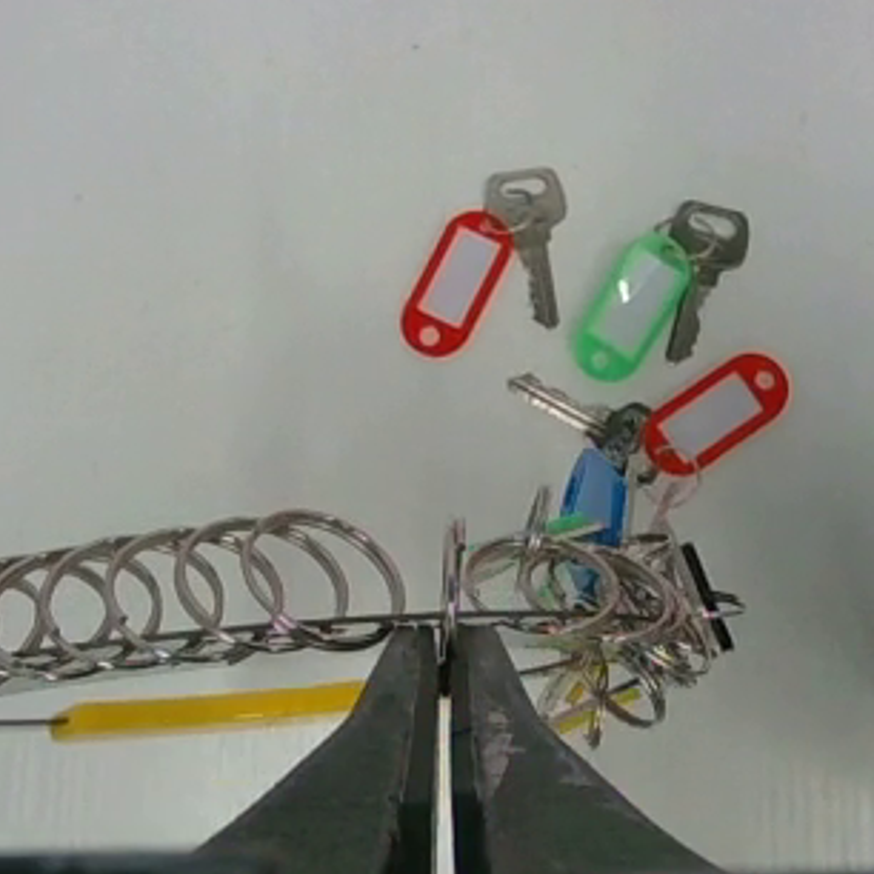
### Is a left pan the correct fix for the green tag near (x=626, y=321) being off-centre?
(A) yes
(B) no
B

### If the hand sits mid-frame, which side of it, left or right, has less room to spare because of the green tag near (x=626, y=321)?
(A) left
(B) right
B

